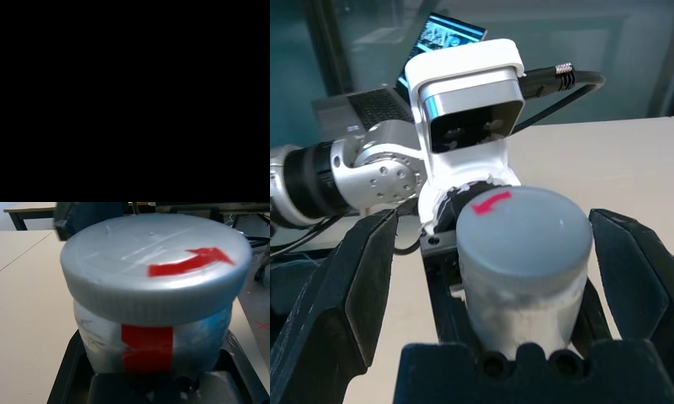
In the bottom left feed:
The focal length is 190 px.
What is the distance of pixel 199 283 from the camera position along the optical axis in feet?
0.167

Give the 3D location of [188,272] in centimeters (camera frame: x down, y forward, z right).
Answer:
(-0.9, 5.3, 1.5)

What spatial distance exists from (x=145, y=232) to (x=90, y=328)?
4.2 cm

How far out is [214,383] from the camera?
0.062 metres

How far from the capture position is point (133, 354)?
0.064m

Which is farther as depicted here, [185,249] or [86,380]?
[86,380]

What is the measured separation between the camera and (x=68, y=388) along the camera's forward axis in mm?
74

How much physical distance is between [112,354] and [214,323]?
0.038m

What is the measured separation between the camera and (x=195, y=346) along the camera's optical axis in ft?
0.213

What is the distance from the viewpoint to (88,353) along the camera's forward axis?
0.257 feet

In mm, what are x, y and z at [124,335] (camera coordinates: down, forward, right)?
(11, 62, -3)

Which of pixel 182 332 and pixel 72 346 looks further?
pixel 72 346

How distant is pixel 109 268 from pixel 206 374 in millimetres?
49

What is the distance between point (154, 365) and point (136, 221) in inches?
2.34

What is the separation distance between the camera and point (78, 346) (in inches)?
3.55

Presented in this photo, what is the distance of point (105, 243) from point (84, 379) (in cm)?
5.9

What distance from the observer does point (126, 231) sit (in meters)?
0.073

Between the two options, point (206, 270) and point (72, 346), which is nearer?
point (206, 270)

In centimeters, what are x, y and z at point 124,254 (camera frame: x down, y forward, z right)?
(-1.6, 6.1, -0.3)

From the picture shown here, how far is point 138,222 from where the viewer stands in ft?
0.258
